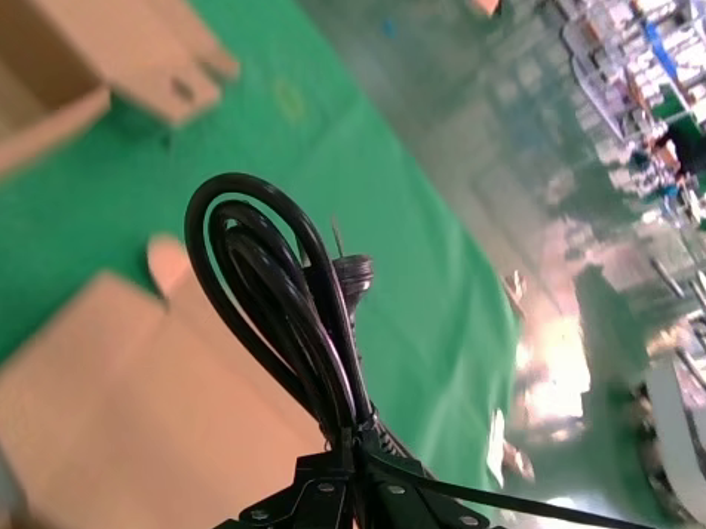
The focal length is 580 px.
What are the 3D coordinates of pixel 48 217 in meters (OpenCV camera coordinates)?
(-0.192, -0.030, 0.354)

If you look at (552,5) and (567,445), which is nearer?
(567,445)

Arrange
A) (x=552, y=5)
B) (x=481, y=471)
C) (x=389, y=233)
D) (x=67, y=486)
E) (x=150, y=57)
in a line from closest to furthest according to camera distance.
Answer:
(x=67, y=486) → (x=150, y=57) → (x=481, y=471) → (x=389, y=233) → (x=552, y=5)

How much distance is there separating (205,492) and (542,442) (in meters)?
2.492

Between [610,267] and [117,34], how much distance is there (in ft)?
14.600

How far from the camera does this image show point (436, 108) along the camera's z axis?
316.5 cm

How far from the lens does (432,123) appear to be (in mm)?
3041

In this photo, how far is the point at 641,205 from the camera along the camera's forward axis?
19.203ft

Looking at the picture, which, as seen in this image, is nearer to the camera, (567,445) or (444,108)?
(567,445)

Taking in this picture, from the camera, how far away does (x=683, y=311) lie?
520.1cm

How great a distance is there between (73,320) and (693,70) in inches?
273.68

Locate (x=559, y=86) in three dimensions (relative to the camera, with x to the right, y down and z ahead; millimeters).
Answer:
(1915, -1655, 5387)

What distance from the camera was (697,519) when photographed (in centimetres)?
298.6

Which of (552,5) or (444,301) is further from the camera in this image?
(552,5)

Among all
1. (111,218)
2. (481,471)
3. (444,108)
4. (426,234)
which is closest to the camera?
(111,218)

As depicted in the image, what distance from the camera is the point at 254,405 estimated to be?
0.412 meters

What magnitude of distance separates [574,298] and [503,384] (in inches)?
122.00

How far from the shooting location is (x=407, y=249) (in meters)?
0.673

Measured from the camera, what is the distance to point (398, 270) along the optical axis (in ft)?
2.106

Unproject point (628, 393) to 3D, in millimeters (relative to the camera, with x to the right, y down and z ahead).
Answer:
(1624, 760, 3553)

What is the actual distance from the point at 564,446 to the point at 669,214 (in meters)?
4.756

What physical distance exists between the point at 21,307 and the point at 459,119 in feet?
10.644

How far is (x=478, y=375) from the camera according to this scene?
2.219ft
